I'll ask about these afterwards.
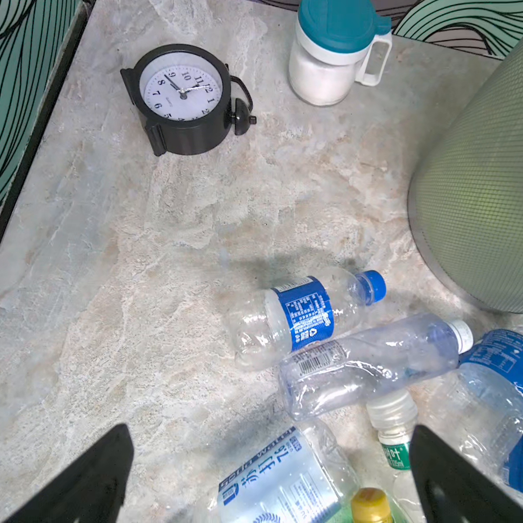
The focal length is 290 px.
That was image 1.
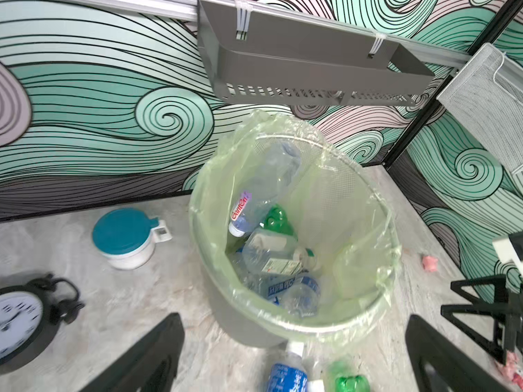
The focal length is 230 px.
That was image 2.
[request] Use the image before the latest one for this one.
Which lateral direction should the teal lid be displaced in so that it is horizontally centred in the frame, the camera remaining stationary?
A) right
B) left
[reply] B)
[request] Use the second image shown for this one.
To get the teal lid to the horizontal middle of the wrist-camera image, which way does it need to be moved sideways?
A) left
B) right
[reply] B)
